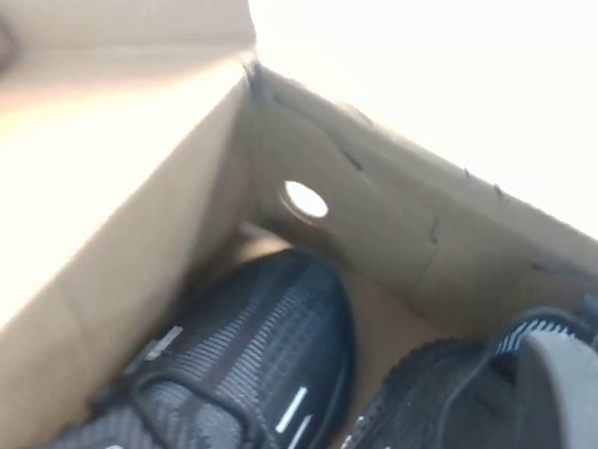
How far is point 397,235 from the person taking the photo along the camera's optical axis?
14.16 inches

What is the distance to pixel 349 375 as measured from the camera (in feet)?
1.192

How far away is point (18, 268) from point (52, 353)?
0.038 metres

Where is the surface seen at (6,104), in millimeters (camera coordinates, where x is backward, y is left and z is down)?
(-397, 151, -62)

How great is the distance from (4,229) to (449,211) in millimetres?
182

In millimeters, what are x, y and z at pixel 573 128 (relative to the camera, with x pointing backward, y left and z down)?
(-494, -174, -61)

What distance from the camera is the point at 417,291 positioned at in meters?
0.387

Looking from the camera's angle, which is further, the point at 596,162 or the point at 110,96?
the point at 596,162

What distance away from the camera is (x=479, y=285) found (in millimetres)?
352

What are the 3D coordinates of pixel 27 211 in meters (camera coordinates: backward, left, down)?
(-0.312, 0.110, -0.005)

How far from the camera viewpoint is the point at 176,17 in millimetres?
347

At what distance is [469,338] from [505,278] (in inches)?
2.55

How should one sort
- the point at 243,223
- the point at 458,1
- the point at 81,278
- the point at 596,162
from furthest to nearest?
the point at 458,1
the point at 596,162
the point at 243,223
the point at 81,278

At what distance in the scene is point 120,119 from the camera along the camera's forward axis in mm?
333

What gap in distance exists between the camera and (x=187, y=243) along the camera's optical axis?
1.202 ft

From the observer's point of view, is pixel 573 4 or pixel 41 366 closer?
pixel 41 366

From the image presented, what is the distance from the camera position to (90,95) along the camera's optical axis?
36.3 cm

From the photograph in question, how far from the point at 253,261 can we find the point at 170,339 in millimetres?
58

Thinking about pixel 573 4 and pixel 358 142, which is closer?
pixel 358 142

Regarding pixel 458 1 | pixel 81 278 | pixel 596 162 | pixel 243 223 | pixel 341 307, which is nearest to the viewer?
pixel 81 278

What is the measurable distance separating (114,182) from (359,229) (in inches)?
5.07

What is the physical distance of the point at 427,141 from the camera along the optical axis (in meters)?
0.309

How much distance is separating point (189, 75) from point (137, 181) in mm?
63
